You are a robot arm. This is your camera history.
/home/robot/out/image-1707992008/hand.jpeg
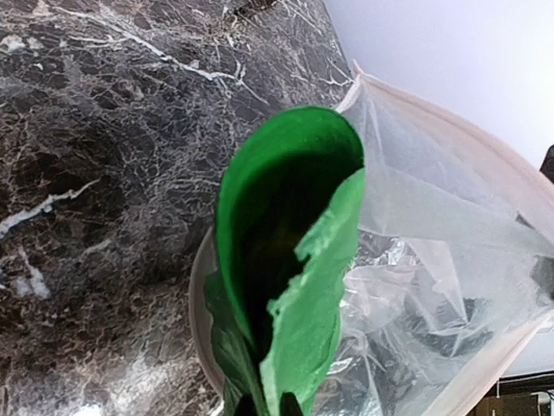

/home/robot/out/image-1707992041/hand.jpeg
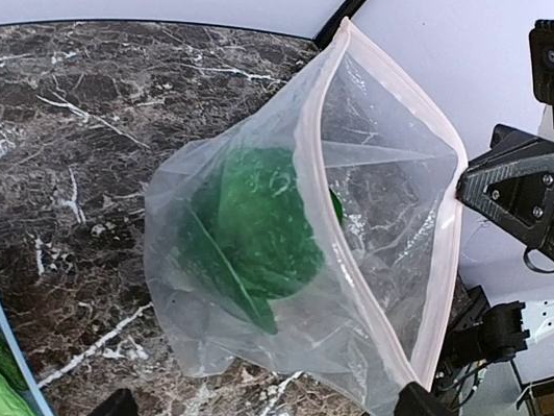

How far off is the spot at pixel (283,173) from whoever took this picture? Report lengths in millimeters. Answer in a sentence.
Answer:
I'd estimate 150 mm.
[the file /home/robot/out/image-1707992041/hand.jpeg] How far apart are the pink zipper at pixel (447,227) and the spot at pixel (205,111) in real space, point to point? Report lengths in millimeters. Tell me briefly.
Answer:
Straight line: 417 mm.
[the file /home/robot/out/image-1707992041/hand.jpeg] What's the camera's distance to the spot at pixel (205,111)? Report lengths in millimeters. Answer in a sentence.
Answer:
That's 512 mm.
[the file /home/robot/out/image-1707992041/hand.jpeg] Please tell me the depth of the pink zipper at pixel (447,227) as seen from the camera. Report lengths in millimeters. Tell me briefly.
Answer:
Roughly 178 mm.
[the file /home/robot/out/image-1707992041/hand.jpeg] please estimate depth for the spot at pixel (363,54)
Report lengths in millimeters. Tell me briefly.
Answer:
About 171 mm.
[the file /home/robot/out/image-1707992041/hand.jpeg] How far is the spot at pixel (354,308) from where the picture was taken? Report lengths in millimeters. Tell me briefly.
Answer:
Close to 133 mm.
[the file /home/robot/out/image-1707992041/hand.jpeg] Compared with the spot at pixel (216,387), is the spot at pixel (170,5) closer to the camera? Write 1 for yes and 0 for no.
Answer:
0
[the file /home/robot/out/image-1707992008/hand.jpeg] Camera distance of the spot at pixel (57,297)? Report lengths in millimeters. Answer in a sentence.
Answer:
The spot at pixel (57,297) sits about 150 mm away.
